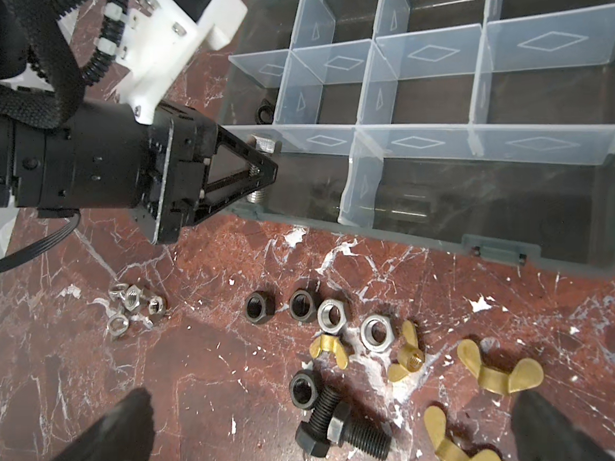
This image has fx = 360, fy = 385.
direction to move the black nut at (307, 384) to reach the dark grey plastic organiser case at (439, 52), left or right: right
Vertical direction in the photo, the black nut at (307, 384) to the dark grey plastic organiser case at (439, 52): up.
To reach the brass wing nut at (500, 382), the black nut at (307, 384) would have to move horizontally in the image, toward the right.
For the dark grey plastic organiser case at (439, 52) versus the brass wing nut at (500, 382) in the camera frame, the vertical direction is up.
